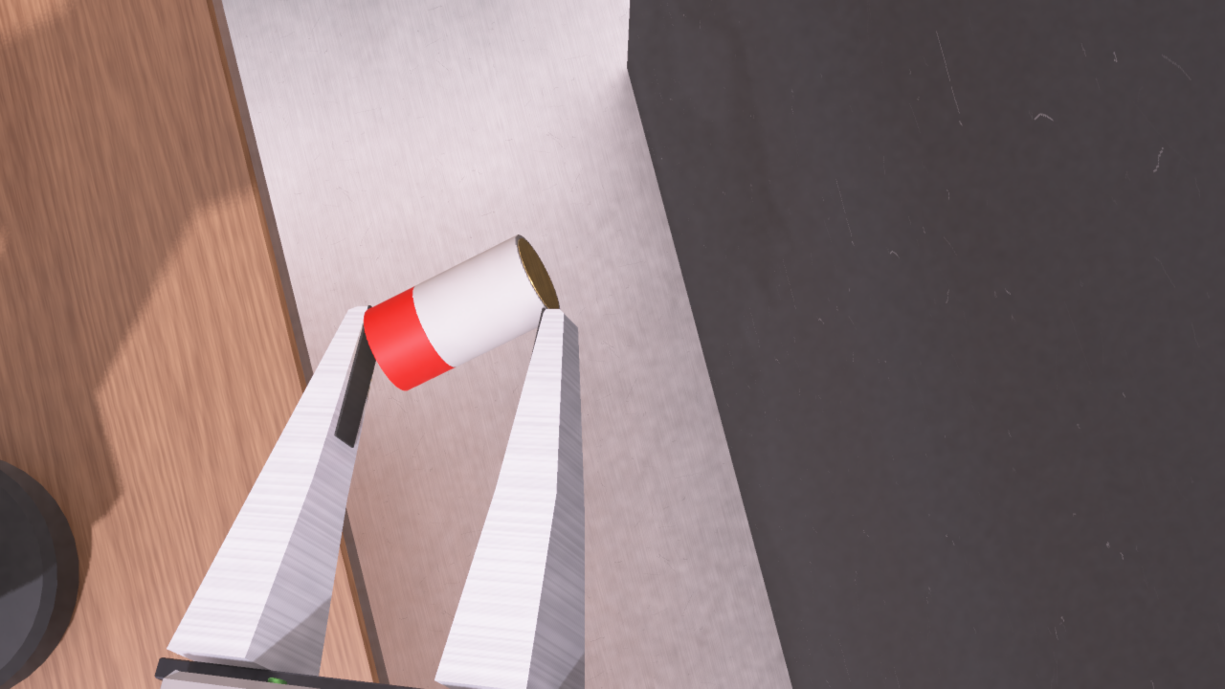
Query: The battery at 459,313 and pixel 967,244: distance? Roughly is fine.
Result: 0.15 m
Query: Nearer to camera: the battery at 459,313, or pixel 66,657?
Result: the battery at 459,313
Query: i need the depth for pixel 37,628
Roughly is fine.
Result: 0.64 m
Query: Let me know the depth of pixel 967,244. Roughly is fine.
Result: 0.53 m
Query: quick q: pixel 1121,430 farther from cam than pixel 612,279? True or false?
Result: false
Query: Can you estimate how far pixel 37,628 is from pixel 612,279? Roughly is fine.
Result: 1.03 m
